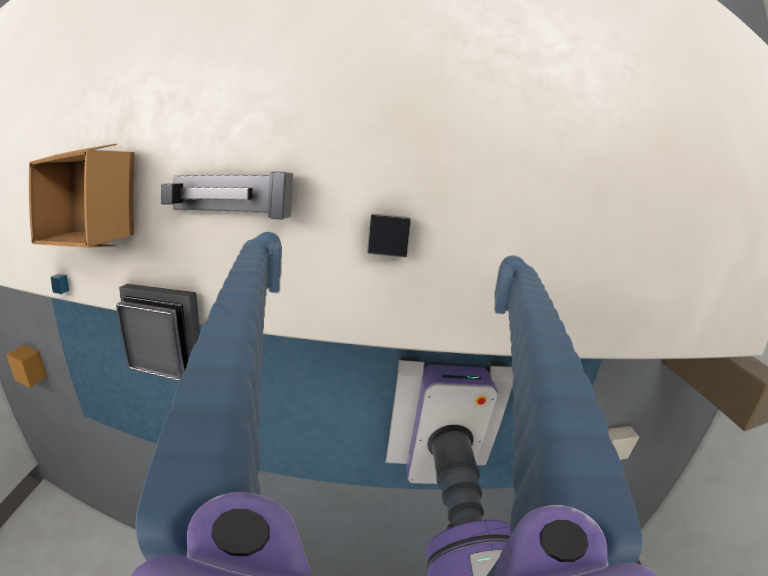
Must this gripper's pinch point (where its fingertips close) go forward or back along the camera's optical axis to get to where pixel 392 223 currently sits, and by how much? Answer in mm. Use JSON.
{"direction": "forward", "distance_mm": 202}

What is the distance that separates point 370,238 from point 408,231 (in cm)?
5.8

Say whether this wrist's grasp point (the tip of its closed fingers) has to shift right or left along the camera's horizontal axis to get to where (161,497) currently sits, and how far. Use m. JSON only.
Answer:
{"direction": "left", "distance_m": 0.046}

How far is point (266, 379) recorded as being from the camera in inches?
60.15

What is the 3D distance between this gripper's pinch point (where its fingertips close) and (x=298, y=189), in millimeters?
294

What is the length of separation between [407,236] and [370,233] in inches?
2.18

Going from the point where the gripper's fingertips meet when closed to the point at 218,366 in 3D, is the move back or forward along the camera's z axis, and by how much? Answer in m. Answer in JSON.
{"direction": "back", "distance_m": 0.208}

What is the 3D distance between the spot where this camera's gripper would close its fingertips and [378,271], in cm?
25.4

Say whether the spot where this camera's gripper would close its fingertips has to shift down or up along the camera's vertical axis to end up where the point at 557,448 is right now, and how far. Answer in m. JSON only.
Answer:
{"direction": "down", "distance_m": 0.057}

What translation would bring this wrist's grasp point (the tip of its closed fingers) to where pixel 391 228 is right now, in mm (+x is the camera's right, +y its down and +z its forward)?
(6, -71, 204)

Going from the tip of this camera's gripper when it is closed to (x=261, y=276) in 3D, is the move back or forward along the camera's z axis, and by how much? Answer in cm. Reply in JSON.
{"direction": "back", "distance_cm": 11.0}

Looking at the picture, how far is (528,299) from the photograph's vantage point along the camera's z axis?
19.2 cm

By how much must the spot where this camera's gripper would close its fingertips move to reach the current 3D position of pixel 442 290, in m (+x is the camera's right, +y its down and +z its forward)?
(0.091, 0.022, 0.262)

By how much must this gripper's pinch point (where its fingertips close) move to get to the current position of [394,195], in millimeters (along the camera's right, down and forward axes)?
(11, -126, 219)

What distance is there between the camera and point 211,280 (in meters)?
0.56

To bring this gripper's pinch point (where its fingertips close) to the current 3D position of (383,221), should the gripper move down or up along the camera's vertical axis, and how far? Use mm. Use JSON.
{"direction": "up", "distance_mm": 81}

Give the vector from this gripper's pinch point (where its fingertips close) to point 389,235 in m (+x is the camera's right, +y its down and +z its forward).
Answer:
(0.003, -0.061, 0.207)

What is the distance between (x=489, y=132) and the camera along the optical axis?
48.9 centimetres

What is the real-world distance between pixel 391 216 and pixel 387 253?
5.6cm

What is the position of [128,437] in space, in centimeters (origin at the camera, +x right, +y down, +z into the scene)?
(-172.4, 100.9, 172.5)
